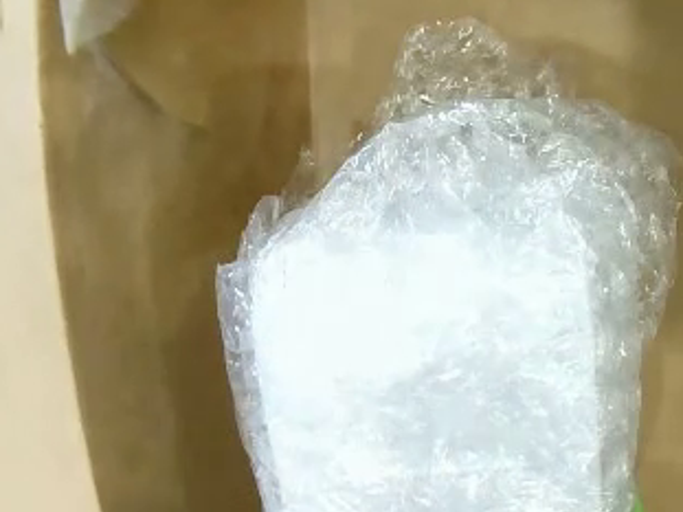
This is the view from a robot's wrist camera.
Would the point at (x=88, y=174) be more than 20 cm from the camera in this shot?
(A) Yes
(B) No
B
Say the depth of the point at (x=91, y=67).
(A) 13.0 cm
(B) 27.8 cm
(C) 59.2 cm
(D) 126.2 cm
A
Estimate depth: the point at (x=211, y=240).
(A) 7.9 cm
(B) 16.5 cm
B
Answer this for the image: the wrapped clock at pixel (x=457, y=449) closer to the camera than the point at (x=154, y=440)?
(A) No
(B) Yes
B
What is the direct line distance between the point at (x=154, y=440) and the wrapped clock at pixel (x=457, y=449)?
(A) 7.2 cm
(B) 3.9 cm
A
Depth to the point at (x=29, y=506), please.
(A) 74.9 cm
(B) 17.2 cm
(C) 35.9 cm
B
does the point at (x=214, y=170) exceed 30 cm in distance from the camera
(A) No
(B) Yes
A
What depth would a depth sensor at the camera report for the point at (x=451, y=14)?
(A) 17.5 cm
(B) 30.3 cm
A
